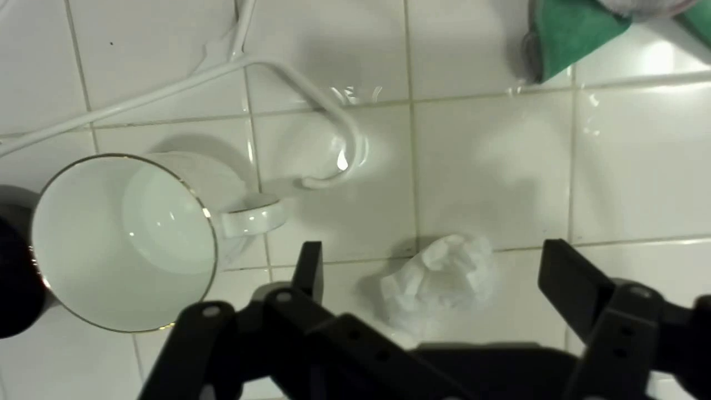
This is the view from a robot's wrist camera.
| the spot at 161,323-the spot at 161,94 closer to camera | the spot at 161,323 |
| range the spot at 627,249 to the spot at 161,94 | 13.9 inches |
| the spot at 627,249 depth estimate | 11.9 inches |
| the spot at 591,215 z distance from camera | 11.7 inches |
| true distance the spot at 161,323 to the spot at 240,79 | 6.5 inches |
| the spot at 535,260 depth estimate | 11.9 inches |
